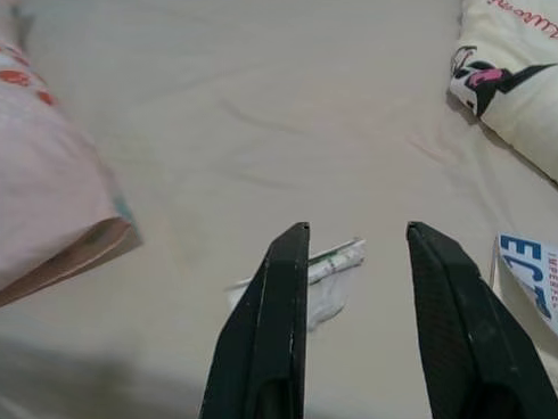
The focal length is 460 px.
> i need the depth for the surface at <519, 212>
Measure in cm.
That's 50.7 centimeters.
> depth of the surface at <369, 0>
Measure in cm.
Looks like 88.5 centimeters.
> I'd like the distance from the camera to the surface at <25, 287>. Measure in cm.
51.3 centimeters, roughly.
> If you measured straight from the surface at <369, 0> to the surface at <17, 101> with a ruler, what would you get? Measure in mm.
roughly 665 millimeters
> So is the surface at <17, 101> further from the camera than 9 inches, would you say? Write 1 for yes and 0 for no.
1
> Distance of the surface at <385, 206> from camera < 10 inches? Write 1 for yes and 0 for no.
0
